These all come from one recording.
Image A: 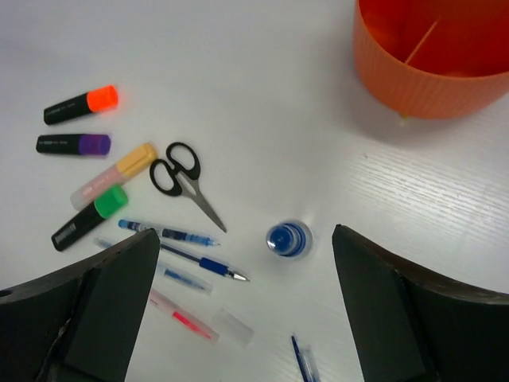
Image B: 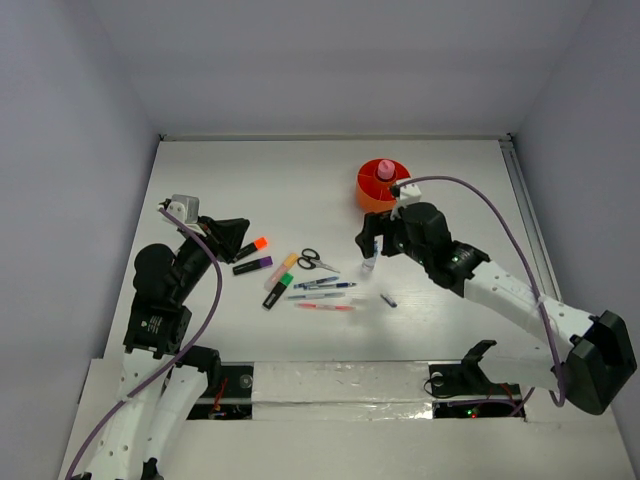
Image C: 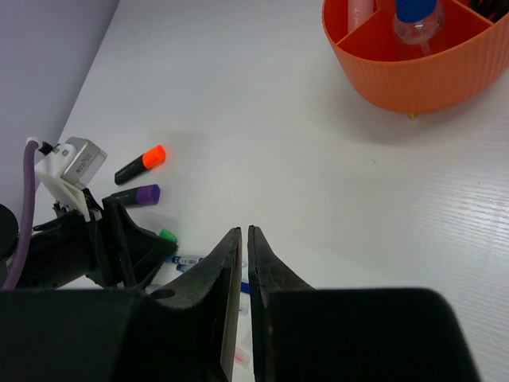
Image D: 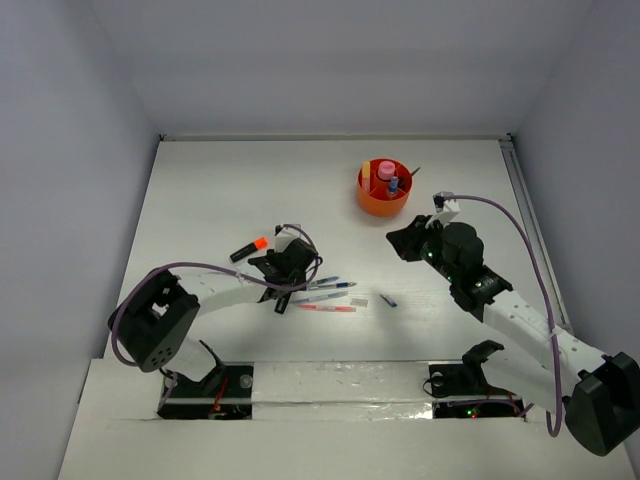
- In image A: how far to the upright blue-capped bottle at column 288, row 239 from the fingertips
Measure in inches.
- The upright blue-capped bottle at column 288, row 239 is located 1.7 inches from the end effector's fingertips.
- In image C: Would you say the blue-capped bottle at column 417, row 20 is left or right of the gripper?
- In the photo, the blue-capped bottle at column 417, row 20 is found to the right of the gripper.
